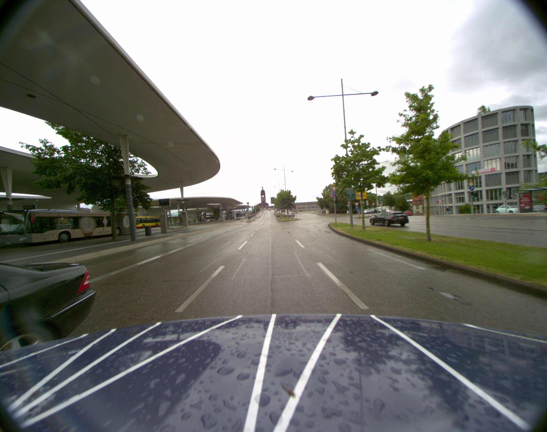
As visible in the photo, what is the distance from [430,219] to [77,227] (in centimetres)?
2843

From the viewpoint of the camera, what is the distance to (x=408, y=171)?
7.89 metres

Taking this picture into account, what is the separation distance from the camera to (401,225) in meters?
16.9

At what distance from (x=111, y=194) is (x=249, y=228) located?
13.3 meters

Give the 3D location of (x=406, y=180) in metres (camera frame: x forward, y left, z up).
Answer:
(8.31, -5.71, 1.62)

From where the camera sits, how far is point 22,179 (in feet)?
67.6

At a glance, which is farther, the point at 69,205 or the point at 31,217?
the point at 69,205

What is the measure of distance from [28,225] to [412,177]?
26.0 metres

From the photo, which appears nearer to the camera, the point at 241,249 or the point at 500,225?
the point at 241,249

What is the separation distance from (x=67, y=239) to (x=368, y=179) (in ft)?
88.2

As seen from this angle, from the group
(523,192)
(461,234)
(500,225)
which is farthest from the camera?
(523,192)

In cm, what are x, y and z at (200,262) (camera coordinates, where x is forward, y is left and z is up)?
(731, 282, -167)

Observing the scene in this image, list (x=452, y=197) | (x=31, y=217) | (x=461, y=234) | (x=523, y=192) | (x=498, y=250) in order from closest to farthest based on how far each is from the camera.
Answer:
(x=498, y=250), (x=461, y=234), (x=31, y=217), (x=523, y=192), (x=452, y=197)

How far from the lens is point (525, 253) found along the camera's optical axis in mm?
6479

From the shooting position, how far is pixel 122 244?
489 inches

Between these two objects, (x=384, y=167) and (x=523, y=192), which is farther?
(x=523, y=192)

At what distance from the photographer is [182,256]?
27.8 feet

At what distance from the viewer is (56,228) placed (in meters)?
17.3

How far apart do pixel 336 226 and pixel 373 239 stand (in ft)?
32.5

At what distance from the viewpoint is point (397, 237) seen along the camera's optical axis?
11.1m

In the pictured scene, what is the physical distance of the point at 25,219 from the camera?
593 inches

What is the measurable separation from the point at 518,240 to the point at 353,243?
7818 millimetres

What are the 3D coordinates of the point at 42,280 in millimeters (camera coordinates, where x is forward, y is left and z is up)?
(2362, 2849, -771)
